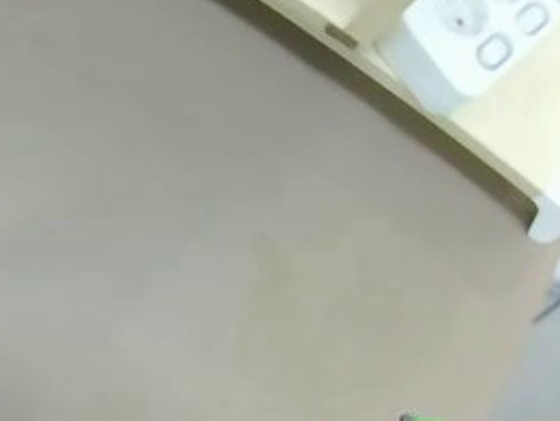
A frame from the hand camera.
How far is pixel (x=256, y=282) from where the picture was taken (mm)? 478
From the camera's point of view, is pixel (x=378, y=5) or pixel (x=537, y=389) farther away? pixel (x=537, y=389)
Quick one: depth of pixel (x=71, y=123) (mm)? 463
